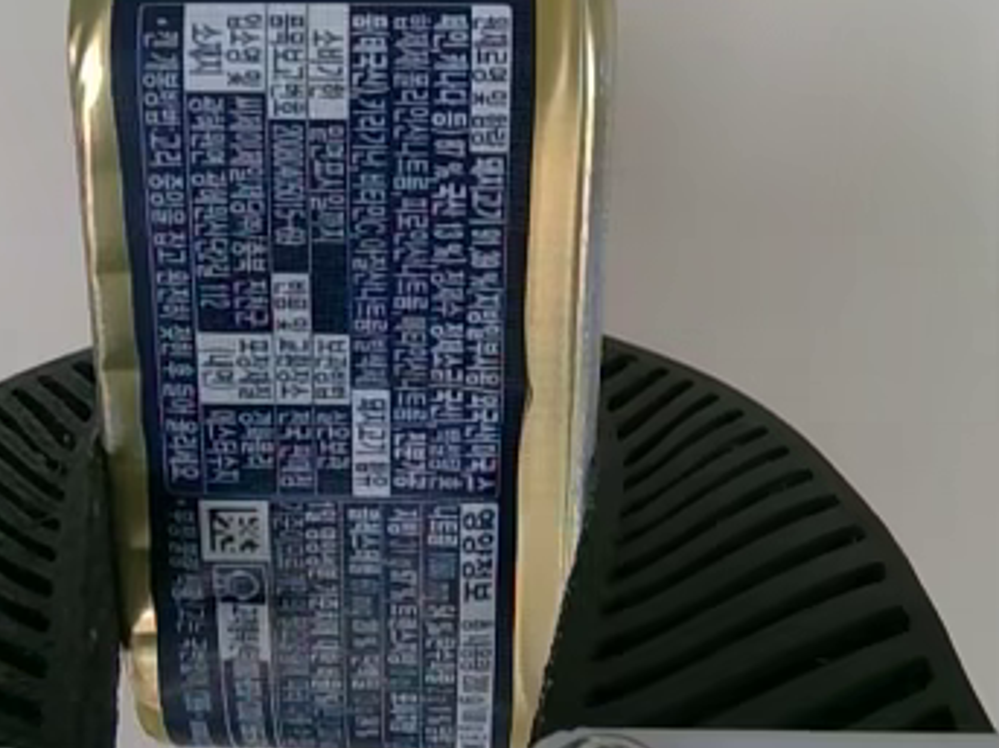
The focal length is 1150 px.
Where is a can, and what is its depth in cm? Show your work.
Pixel: (342, 126)
Edge pixels: (94, 327), (598, 327)
Size in pixels = 598 - 94 = 504 px
True size ≈ 4.6 cm
Depth = focal length × true size / size in pixels = 1150 × 4.6 / 504 = 10.5 cm
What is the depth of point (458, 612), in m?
0.110
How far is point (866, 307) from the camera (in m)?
0.232
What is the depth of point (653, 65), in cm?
22.4
